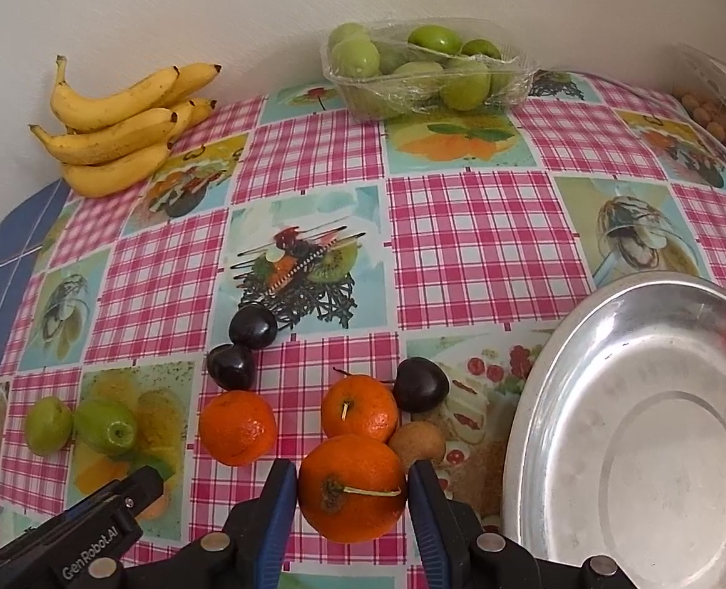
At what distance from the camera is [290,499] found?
97 mm

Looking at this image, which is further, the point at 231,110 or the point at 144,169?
the point at 231,110

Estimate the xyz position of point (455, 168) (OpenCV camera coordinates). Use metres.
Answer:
(0.069, -0.097, 0.275)

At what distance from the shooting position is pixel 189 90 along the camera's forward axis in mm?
361

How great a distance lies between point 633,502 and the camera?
0.142 m

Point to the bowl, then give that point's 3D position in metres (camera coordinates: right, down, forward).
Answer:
[579, 379], at (0.114, 0.040, 0.176)

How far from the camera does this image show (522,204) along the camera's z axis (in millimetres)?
250

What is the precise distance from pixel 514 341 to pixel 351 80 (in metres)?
0.230

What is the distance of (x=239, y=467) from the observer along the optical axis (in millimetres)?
188

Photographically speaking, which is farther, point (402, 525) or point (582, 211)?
point (582, 211)

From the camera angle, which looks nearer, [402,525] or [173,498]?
[402,525]

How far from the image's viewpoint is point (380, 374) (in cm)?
20.3

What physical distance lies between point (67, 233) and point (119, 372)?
25.0 centimetres

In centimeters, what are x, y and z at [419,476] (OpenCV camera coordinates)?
(1.7, 5.2, 10.1)

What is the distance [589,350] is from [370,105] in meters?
0.252

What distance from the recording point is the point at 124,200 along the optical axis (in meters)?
0.354

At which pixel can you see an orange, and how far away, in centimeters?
(352, 488), 10.1 centimeters

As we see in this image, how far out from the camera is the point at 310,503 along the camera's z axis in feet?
0.343

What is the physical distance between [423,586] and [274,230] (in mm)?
245
